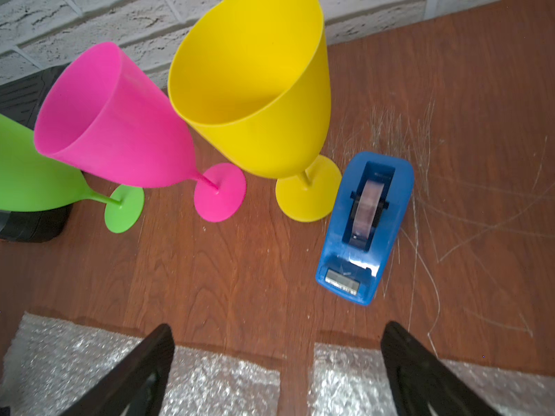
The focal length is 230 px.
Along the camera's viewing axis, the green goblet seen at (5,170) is 204 mm out.
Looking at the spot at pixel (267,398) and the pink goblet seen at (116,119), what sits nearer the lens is the pink goblet seen at (116,119).
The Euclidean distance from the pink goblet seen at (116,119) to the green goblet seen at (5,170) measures 152 mm.
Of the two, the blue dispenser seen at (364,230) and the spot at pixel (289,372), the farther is the spot at pixel (289,372).
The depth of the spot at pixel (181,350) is 257 mm.
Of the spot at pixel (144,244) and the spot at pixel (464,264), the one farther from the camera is the spot at pixel (144,244).
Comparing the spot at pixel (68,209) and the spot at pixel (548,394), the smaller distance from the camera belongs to the spot at pixel (548,394).
